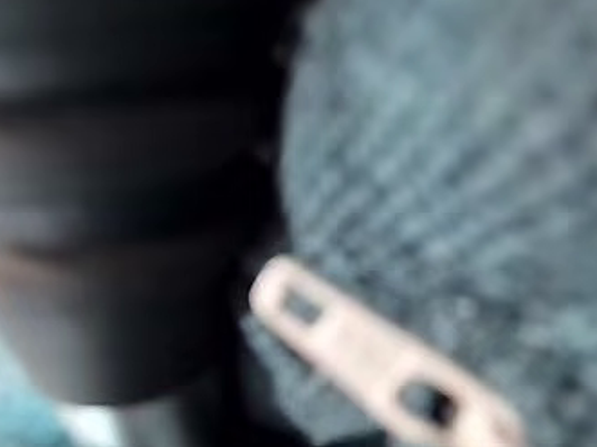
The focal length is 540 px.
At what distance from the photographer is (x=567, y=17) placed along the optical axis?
0.153ft

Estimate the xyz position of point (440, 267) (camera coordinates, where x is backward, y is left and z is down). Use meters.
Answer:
(-0.054, -0.014, 0.004)

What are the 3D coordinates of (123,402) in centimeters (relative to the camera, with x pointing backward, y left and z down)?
(-6.8, 2.2, 2.3)

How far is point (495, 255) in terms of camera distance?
1.96 inches

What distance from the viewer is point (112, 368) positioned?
65 mm

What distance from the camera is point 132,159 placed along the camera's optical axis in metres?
0.06

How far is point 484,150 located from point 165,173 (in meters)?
0.03

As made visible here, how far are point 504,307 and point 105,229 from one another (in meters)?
0.04

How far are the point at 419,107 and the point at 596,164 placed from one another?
0.053 feet

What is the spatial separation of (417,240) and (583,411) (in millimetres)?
22

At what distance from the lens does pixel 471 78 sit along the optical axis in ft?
0.17

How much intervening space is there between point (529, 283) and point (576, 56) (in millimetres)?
19

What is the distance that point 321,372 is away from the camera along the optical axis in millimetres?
59

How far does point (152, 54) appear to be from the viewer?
0.06 metres

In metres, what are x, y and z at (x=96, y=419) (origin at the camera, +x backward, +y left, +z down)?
(-0.069, 0.026, 0.025)

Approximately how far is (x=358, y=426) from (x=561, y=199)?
1.25 inches

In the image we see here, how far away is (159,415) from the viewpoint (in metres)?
0.07

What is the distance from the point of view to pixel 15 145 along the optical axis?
0.06 meters
